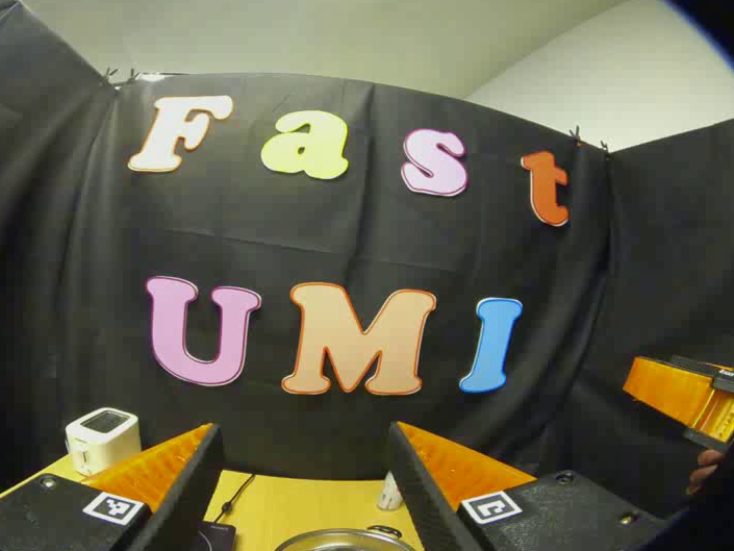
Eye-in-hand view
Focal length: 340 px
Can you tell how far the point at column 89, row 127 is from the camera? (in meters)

0.663 m

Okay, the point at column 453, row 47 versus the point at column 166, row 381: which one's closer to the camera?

the point at column 166, row 381

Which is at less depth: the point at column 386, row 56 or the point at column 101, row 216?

the point at column 101, row 216

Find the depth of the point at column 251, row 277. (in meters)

0.733 m

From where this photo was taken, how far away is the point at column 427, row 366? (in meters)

0.795 m

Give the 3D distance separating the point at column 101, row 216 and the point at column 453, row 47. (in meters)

2.065 m

